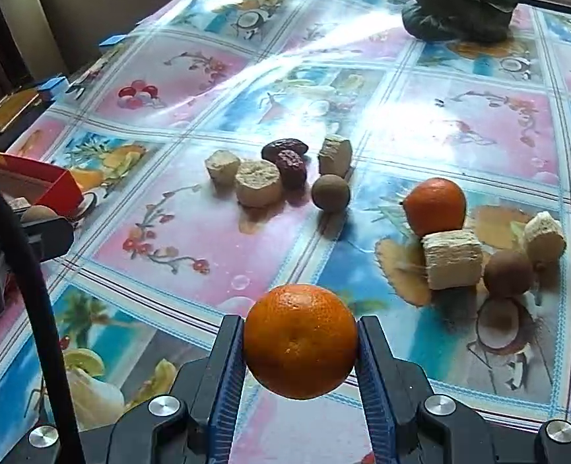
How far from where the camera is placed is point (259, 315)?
0.370 feet

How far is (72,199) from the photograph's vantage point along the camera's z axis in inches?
11.05

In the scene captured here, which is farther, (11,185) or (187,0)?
(187,0)

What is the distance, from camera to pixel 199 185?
0.282 m

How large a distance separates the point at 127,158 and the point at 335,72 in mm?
205

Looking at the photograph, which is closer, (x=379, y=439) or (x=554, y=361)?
(x=379, y=439)

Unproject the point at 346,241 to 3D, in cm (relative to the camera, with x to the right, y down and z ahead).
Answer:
(3.4, 0.6, 22.4)

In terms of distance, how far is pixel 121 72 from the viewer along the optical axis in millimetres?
403

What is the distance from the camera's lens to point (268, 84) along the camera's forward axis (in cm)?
36.8

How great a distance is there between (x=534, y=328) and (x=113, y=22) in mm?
1949

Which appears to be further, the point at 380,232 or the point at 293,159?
the point at 293,159

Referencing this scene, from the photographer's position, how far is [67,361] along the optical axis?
198 millimetres

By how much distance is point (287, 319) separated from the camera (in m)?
0.108

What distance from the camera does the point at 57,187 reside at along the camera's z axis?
0.263 metres

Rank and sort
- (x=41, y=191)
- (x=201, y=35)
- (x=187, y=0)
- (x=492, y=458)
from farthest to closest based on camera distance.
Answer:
(x=187, y=0), (x=201, y=35), (x=41, y=191), (x=492, y=458)

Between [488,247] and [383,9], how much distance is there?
0.383 m

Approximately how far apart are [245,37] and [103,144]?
196 mm

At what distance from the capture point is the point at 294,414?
16.4cm

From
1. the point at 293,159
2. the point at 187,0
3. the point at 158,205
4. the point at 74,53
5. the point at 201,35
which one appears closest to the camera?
the point at 293,159

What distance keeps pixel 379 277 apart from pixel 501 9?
37.5 centimetres

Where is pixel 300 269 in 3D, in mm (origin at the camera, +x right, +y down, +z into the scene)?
(8, 20, 217)

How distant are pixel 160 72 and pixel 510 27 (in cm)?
42.2

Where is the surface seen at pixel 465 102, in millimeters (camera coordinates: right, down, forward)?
(146, -105, 297)
